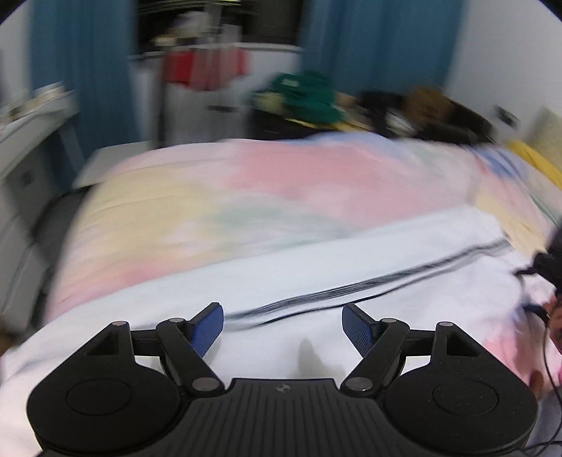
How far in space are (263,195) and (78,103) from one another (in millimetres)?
1719

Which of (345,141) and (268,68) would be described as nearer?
(345,141)

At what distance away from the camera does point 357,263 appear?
35.6cm

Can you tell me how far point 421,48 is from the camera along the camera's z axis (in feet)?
4.626

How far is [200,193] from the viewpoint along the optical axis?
1.599 ft

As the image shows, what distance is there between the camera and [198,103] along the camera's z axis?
1456mm

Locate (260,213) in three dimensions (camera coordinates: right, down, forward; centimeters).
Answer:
(-4.2, -5.9, 48.3)

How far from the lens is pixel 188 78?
3.540 feet

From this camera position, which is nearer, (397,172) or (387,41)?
(397,172)

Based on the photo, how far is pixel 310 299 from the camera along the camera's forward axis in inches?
12.23

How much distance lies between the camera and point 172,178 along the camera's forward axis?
49.7cm

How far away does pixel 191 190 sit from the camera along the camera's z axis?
488 mm

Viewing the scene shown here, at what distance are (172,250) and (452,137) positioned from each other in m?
1.557

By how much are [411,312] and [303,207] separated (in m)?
0.291

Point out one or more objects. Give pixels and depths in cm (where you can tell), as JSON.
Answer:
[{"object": "dark striped band", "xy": [357, 288]}, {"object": "pastel bedspread", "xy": [245, 190], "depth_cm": 52.1}, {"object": "white cabinet", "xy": [197, 105], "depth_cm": 146.2}]

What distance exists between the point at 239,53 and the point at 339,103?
2.409ft

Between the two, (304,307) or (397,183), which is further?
(397,183)

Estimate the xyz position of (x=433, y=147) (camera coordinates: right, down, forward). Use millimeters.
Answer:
(564, -369, 823)
